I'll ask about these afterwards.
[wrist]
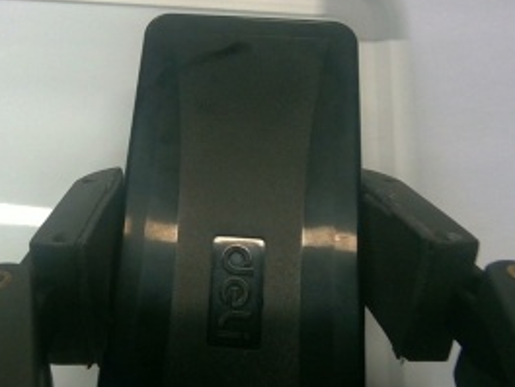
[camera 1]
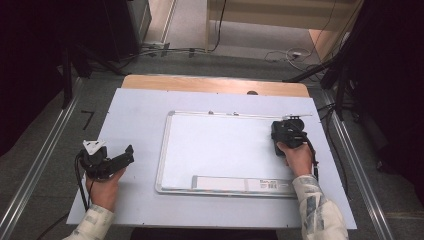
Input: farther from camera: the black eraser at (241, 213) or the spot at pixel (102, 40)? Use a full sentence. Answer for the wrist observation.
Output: Of the black eraser at (241, 213) and the spot at pixel (102, 40), the one with the larger depth is the spot at pixel (102, 40).
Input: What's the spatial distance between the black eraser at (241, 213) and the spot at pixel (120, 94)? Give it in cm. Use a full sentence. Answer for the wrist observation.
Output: The segment joining the black eraser at (241, 213) and the spot at pixel (120, 94) has a length of 6.8 cm.
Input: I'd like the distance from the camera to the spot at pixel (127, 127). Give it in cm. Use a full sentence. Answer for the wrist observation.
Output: Seen from the camera, the spot at pixel (127, 127) lies at a depth of 12.5 cm.
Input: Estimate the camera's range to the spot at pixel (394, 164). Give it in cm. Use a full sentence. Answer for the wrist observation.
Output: Measured from the camera, the spot at pixel (394, 164) is 12.7 cm away.
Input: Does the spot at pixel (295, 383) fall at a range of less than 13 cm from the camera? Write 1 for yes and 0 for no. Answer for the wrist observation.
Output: 1
